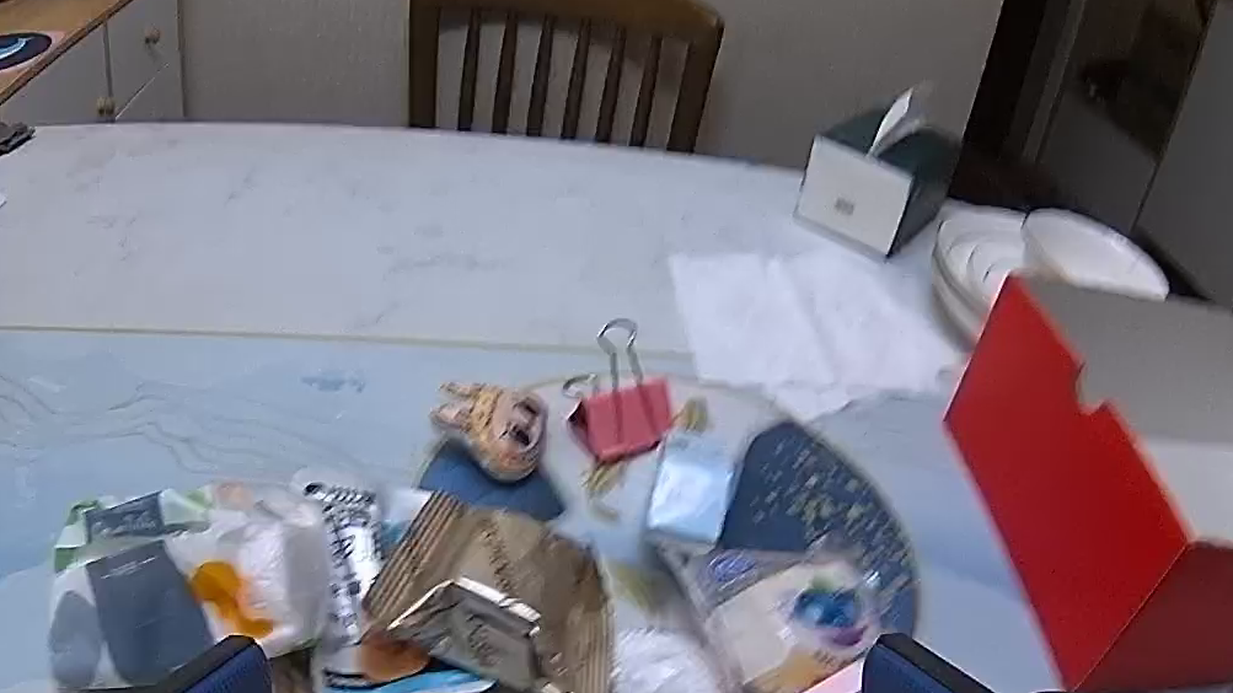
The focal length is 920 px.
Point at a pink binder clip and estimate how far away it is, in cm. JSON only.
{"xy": [622, 412], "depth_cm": 47.2}
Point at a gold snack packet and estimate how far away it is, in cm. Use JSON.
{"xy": [499, 596], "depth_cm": 33.4}
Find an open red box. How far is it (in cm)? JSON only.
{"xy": [1181, 565], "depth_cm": 31.7}
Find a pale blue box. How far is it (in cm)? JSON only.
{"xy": [692, 479], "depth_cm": 38.4}
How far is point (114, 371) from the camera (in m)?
0.476
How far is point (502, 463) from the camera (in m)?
0.438
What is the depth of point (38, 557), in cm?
37.2
